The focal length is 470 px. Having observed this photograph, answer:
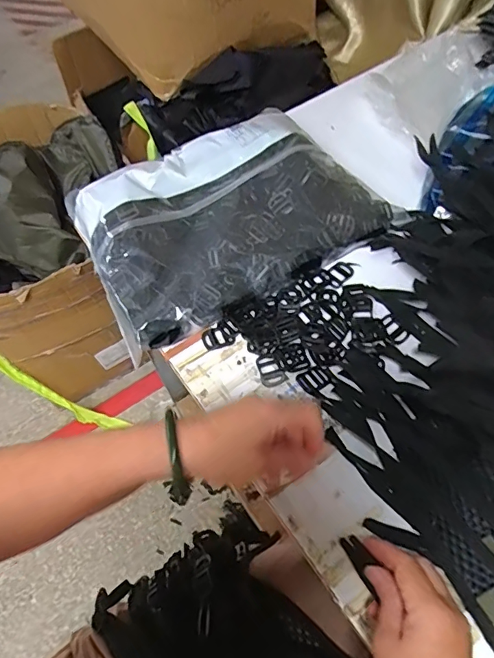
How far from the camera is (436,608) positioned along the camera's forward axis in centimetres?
30.9

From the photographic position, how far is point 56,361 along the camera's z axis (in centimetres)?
110.1

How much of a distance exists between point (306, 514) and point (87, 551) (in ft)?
2.800

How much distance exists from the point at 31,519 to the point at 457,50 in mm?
857

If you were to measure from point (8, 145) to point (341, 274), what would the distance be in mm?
861

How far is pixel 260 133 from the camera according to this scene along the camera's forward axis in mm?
599

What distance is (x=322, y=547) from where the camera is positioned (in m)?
0.419

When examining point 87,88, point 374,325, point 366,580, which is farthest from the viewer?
point 87,88

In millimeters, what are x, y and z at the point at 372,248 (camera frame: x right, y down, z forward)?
(159, -102, 587)

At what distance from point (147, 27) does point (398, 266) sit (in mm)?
707

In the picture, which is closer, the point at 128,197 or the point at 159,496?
the point at 128,197

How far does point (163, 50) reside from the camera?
3.059 feet

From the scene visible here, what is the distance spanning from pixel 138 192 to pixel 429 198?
365 mm

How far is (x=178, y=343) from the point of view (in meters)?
0.532

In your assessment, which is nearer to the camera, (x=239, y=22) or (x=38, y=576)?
(x=239, y=22)

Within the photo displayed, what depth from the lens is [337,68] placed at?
1078 mm

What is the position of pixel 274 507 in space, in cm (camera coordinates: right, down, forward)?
(2.6, 16.9, 44.0)

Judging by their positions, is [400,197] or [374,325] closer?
[374,325]

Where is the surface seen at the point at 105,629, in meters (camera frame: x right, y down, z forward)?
(-0.135, 0.287, 0.443)

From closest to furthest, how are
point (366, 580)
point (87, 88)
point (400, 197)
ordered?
1. point (366, 580)
2. point (400, 197)
3. point (87, 88)

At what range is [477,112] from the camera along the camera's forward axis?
585 millimetres

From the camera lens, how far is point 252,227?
0.566 meters

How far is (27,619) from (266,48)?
4.407 ft
